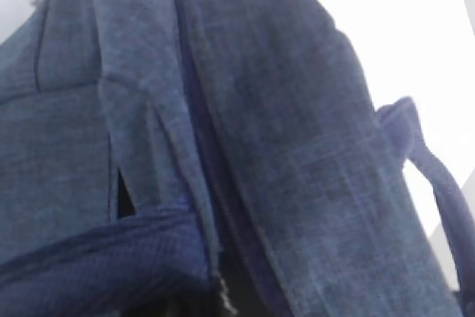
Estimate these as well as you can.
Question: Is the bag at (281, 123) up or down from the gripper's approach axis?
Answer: up

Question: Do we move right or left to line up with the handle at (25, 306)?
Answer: left

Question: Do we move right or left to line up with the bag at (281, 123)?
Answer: right

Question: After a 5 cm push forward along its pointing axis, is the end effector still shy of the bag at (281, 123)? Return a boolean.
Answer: false

